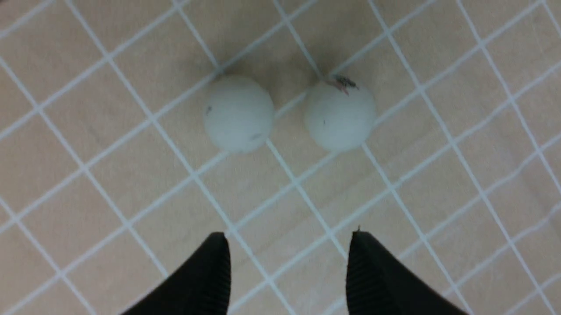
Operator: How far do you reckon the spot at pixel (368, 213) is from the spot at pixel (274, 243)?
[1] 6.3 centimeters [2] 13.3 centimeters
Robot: [1]
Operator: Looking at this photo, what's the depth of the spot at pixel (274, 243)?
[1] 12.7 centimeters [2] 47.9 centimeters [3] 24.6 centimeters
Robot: [3]
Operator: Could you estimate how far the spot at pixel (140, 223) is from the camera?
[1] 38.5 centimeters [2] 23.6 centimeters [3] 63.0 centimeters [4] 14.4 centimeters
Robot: [2]
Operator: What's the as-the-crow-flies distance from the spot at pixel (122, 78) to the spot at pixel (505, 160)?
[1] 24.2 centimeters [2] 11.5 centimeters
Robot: [1]
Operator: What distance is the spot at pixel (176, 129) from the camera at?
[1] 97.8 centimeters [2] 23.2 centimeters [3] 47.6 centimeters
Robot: [2]
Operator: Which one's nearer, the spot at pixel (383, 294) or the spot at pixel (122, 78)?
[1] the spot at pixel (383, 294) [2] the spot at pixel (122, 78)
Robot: [1]
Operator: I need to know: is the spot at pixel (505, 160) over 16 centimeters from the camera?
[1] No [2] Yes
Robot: [2]
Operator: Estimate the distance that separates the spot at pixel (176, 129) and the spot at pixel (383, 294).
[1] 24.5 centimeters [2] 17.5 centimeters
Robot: [2]
